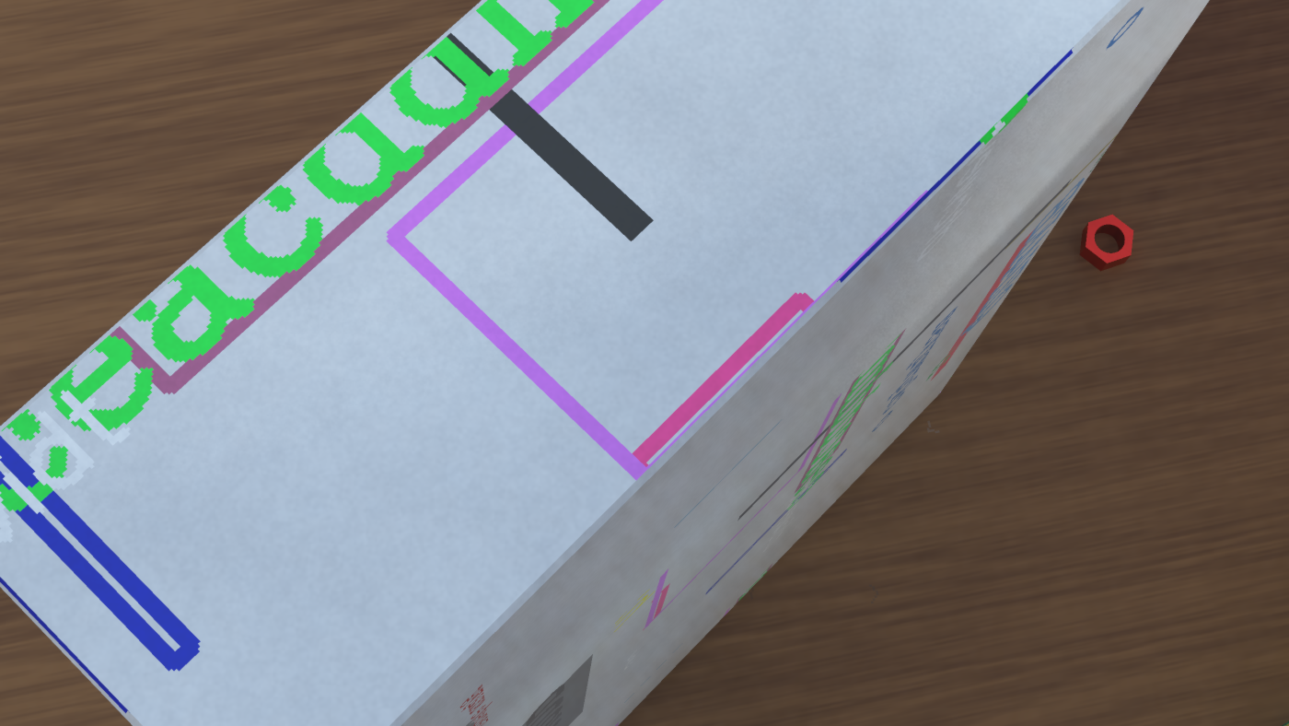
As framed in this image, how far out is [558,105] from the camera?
0.244 m

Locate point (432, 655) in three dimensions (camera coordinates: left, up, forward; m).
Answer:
(0.024, -0.032, 0.224)

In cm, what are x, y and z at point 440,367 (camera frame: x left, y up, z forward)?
(2.4, 0.0, 23.4)

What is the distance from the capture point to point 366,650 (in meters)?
0.224

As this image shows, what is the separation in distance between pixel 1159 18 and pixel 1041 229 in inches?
4.70

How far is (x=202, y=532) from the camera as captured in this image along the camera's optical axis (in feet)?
0.744

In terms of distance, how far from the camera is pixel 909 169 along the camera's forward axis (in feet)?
0.802

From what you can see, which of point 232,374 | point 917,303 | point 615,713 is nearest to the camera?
point 232,374

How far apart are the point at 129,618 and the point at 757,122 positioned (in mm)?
93

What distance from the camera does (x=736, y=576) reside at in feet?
1.503

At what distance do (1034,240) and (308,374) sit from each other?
0.220m

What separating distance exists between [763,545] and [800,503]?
0.048ft

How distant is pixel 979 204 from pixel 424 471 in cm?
10.0

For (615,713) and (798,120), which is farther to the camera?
(615,713)

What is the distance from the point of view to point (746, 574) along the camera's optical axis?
48.0 centimetres

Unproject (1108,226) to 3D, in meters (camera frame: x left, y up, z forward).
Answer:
(-0.130, 0.038, 0.566)

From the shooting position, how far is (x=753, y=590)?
536mm

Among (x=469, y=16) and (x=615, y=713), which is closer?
(x=469, y=16)

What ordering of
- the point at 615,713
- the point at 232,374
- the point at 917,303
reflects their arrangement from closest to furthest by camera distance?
the point at 232,374 → the point at 917,303 → the point at 615,713

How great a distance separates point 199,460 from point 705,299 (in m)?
0.061

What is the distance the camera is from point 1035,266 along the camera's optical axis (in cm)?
56.7

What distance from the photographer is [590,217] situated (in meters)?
0.240
